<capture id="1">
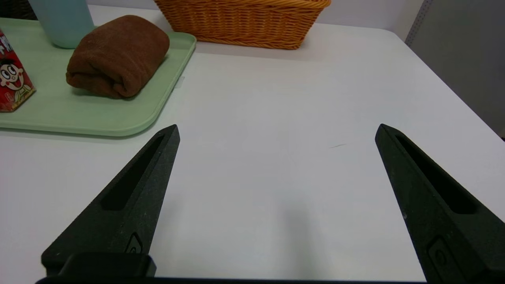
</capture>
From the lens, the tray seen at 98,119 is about 27.6 cm away.
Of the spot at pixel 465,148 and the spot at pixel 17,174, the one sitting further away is the spot at pixel 465,148.
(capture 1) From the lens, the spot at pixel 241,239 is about 19.0 cm away.
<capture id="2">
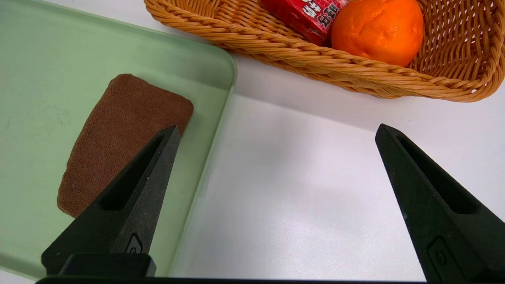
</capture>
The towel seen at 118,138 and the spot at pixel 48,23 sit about 21.3 cm from each other.
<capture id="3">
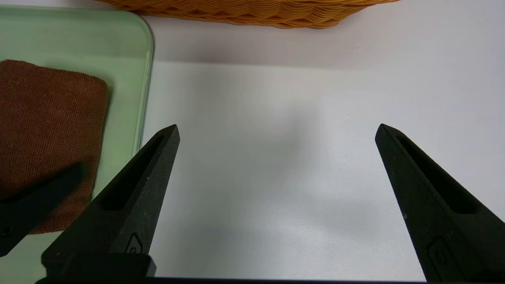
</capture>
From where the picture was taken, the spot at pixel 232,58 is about 24.8 cm away.
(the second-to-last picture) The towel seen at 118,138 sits 21.0 cm from the camera.
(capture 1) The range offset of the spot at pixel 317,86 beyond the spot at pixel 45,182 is 14.5 cm.
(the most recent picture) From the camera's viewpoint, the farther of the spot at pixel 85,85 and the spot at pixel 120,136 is the spot at pixel 120,136.
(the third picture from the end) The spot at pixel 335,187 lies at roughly 23.1 cm from the camera.
